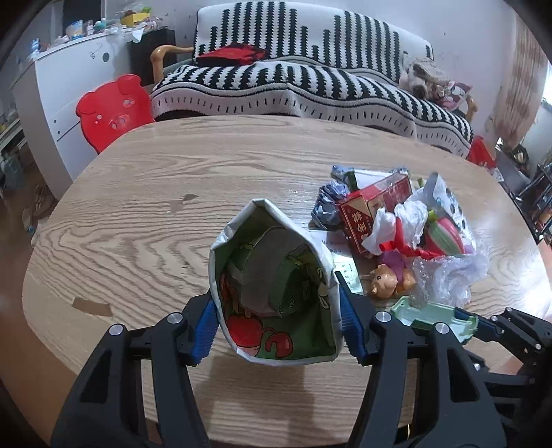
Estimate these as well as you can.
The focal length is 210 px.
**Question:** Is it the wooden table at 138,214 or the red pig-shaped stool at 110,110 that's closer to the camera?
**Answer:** The wooden table.

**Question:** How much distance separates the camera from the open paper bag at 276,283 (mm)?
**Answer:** About 100mm.

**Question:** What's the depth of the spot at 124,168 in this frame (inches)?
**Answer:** About 11.8in.

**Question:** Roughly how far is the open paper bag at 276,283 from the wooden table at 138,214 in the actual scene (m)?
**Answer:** About 0.230m.

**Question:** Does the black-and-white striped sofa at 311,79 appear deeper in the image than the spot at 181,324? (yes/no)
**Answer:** Yes.

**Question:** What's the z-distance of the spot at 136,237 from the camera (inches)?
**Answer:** About 8.3in.

